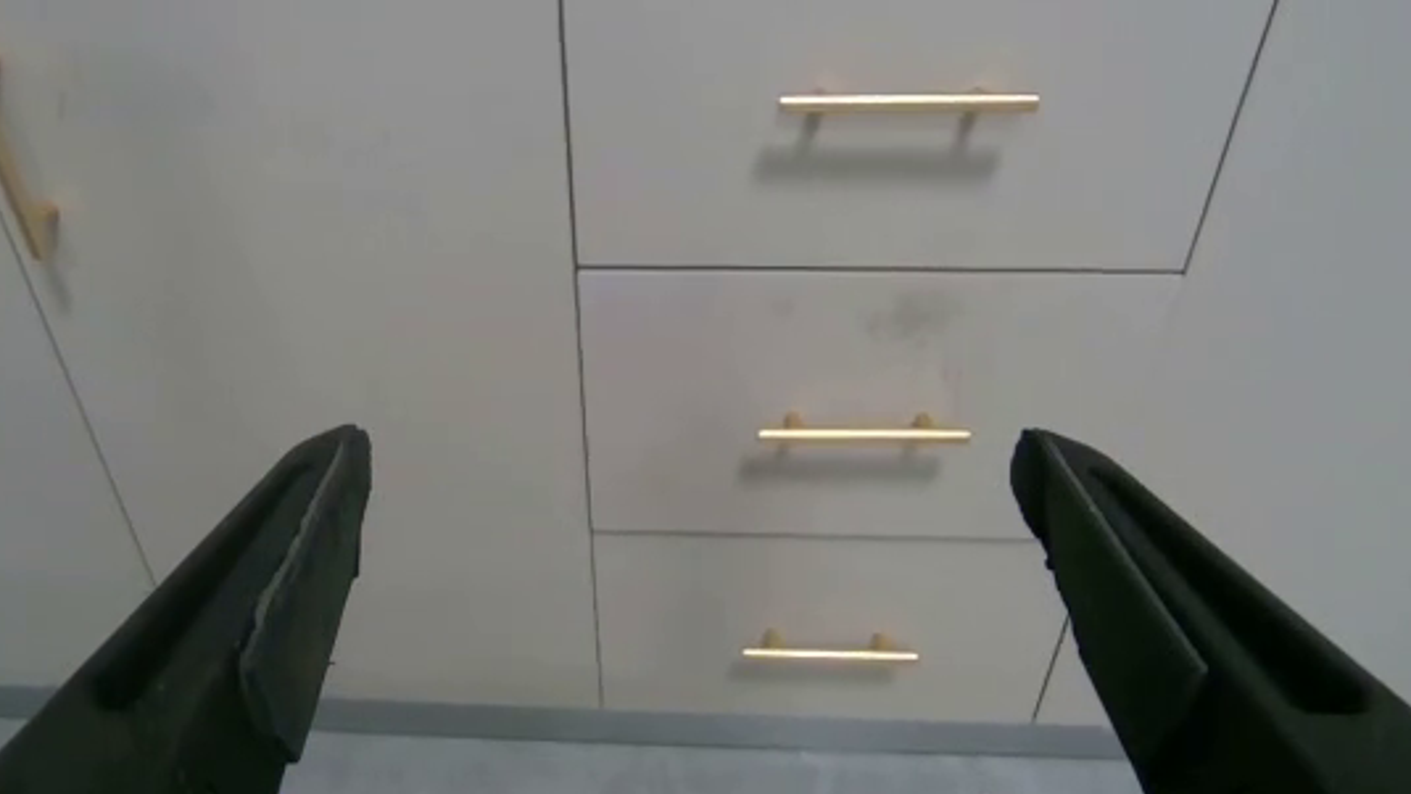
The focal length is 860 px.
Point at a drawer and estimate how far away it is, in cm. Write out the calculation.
Position in the image: (723, 183)
Opposite edges: (570, 135), (1227, 135)
Span in the image = 1227 - 570 = 657 px
Actual span ≈ 39.4 cm
Distance from the camera = focal length * actual span / span in the image = 860 * 39.4 / 657 = 51.6 cm
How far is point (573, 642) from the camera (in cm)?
76.9
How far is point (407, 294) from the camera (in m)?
0.595
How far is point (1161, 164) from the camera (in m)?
0.518
